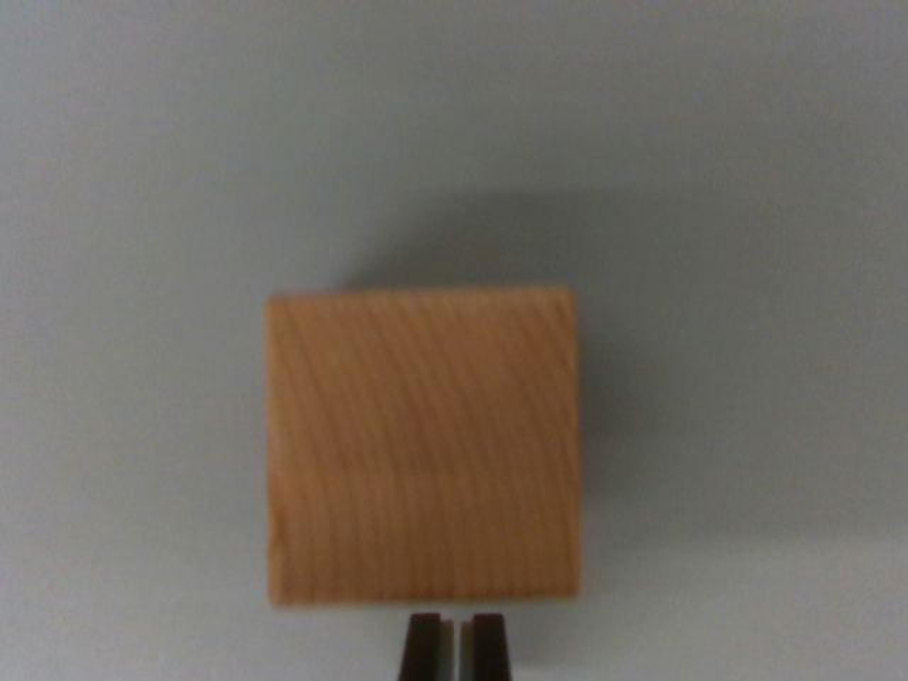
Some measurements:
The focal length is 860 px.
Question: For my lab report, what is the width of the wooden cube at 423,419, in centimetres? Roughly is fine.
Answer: 4 centimetres

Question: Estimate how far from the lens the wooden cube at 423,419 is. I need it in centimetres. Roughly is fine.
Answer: 12 centimetres

